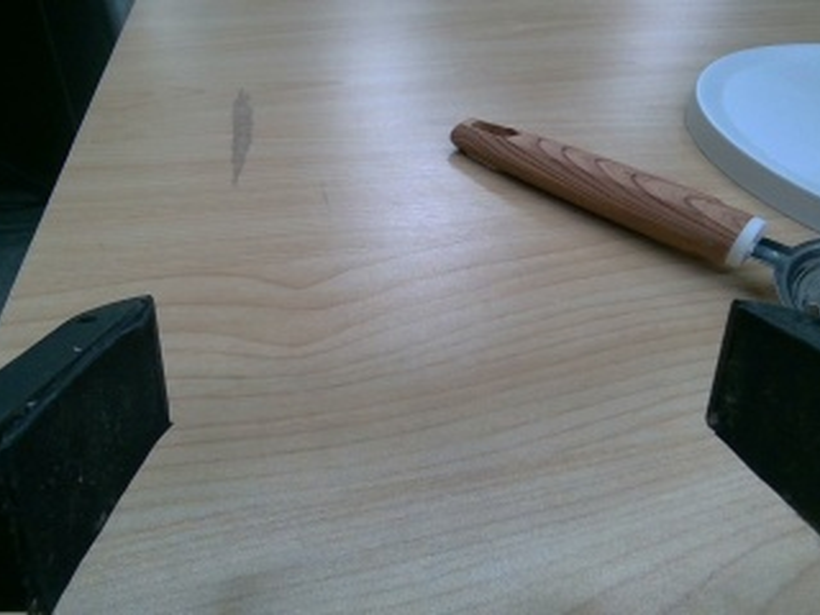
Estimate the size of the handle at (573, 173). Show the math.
Real size: about 11.9 cm
Endpoints: (456, 127), (751, 245)
Size in the image = sqrt((751 - 456)^2 + (245 - 127)^2) = 318 px
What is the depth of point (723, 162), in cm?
23.3
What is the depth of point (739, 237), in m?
0.173
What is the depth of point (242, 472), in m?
0.133
